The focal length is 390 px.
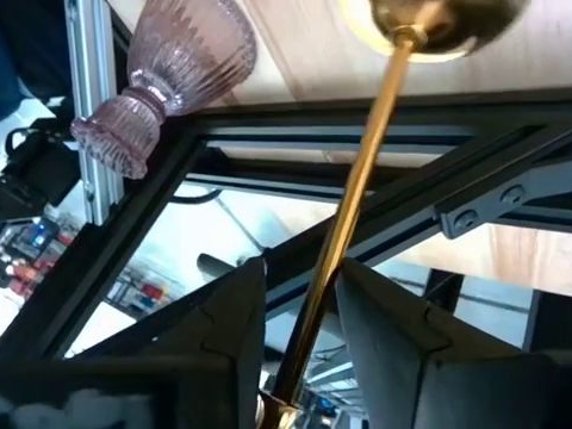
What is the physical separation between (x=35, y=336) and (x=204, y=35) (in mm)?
184

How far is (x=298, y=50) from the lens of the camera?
0.664 ft

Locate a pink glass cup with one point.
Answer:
(173,72)

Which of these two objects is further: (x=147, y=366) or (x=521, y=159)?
(x=521, y=159)

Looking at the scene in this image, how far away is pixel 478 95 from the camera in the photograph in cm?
17.7

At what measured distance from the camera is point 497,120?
16.9 cm

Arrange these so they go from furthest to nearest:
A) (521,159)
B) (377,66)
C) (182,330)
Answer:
(377,66) > (521,159) > (182,330)

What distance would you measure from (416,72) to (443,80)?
0.50 inches

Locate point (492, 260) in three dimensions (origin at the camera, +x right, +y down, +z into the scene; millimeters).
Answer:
(145, 32, 278)

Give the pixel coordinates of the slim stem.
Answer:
(352, 190)

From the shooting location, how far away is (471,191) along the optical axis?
150 mm

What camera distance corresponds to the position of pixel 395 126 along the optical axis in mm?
197

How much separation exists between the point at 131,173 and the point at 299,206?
0.168 metres

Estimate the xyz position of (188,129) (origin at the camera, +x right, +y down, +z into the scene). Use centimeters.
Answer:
(-6.9, -6.1, 27.6)

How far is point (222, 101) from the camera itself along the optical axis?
266mm

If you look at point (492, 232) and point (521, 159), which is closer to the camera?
point (521, 159)

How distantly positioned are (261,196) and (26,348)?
0.207 m

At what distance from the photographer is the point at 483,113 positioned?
0.575 feet

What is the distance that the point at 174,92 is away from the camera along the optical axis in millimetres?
192
